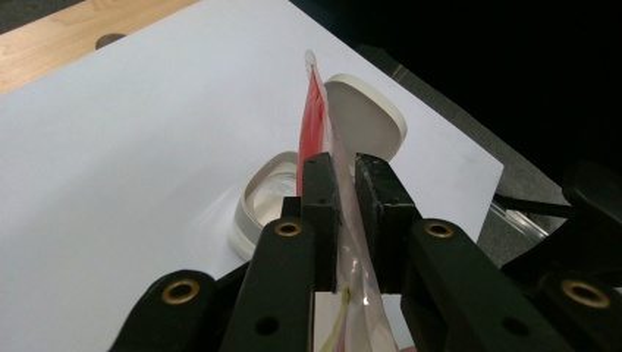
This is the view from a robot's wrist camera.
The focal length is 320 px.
[request] How far back from the lens is the tub at <266, 200>? I need it in inches.
[reply] 9.9 inches
[request] How far is point <401, 226> from where the picture was taken? I need it in inches.
[reply] 3.2 inches
[request] At what distance from the camera does point <539, 333> appear? I need it in inches.
[reply] 1.9 inches
[request] Tell me the distance from the viewpoint to point <543, 166>. I need it in inches.
[reply] 48.8 inches
[request] How far apart, point to point, are point <401, 226> and the tub at <266, 200>? I need it in inches.
[reply] 7.0 inches
[request] Range to point <22, 96>? I need it in inches.
[reply] 12.5 inches
[request] camera-to-point <21, 103> minus camera-to-point <264, 241>? I need it in inches.
[reply] 9.6 inches
[request] Tell me how far into the scene point <24, 182> sits, measured from the camera. I need it in inches.
[reply] 11.2 inches
